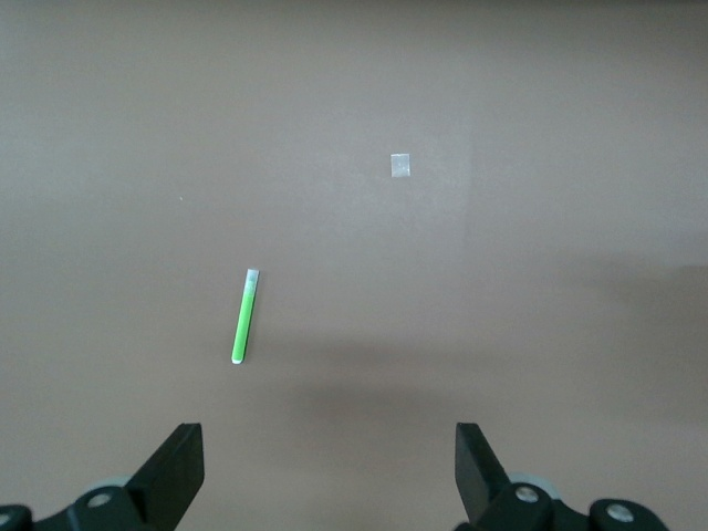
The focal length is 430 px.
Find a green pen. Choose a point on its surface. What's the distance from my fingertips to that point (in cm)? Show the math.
Where the fingertips would meet: pixel (330, 432), depth ≈ 16.4 cm
Green pen: pixel (245, 316), depth ≈ 57.2 cm
Ahead = object depth - fingertip depth = 57.2 - 16.4 = 40.8 cm
Right of the fingertips ≈ -14.0 cm
Down from the fingertips ≈ 0.0 cm
Distance = √(ahead² + right² + down²) = √(40.8² + (-14.0)² + 0.0²) = 43.1 cm
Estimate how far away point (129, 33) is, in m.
0.557
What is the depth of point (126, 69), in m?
0.561
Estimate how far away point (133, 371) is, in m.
0.590
